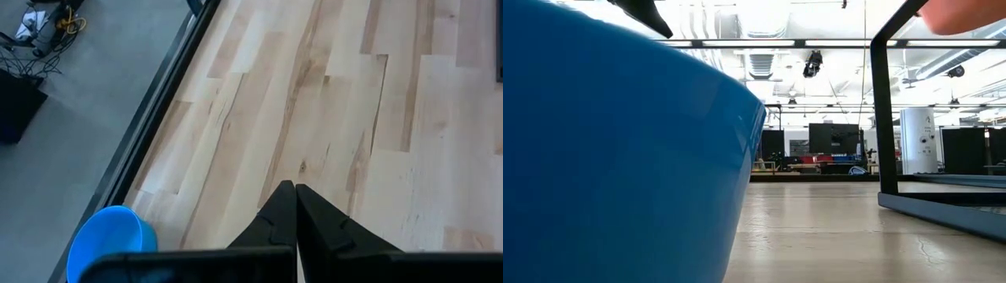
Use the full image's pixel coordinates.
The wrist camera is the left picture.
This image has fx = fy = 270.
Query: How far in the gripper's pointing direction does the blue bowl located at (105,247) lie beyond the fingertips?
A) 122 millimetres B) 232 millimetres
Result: B
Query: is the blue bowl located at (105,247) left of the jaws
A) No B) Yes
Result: B
